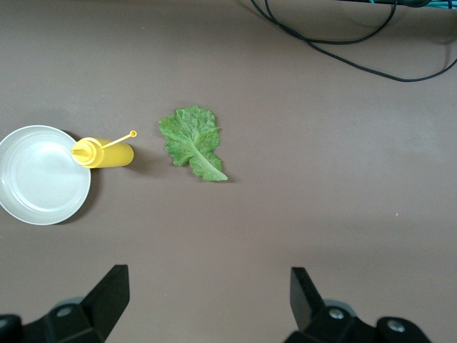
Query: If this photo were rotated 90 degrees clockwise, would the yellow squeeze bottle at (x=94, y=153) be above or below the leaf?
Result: above
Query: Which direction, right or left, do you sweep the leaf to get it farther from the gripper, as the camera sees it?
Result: left
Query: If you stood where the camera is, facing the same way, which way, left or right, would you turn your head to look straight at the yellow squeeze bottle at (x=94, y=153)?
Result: left
